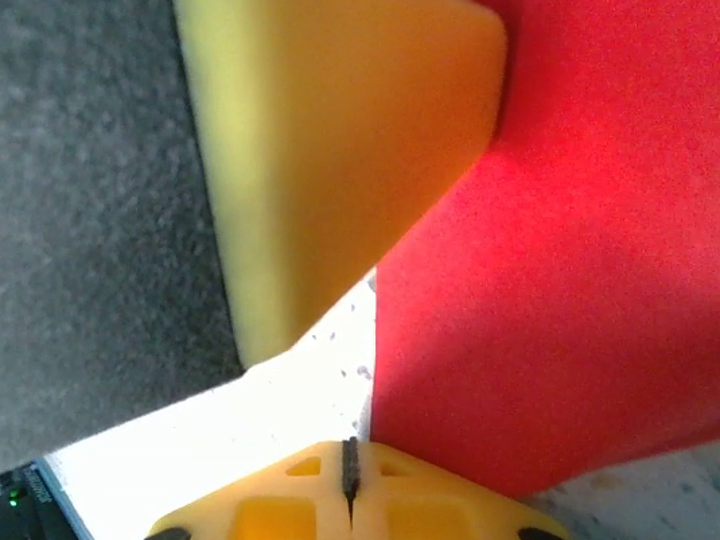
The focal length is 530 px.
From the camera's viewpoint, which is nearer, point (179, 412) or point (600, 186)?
point (600, 186)

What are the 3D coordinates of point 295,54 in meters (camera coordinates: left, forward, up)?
(0.004, 0.033, 0.014)

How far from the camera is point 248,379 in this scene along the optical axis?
0.120 meters

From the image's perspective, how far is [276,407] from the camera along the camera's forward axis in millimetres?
113

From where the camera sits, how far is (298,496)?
7.0 cm

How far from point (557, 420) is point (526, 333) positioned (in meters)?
0.012

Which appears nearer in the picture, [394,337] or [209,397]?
[394,337]

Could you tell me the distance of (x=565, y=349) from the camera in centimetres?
6.4

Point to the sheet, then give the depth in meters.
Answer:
(587, 245), 0.060 meters

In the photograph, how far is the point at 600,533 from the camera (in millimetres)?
65

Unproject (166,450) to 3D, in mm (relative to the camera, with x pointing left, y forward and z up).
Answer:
(63, 167, -58)

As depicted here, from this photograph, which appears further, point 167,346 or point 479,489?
point 479,489

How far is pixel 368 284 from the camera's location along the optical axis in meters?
0.087

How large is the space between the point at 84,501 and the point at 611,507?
28.4 cm

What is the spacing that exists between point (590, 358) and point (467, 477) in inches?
1.15

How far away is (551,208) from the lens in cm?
6.2

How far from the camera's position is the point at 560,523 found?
0.069 m
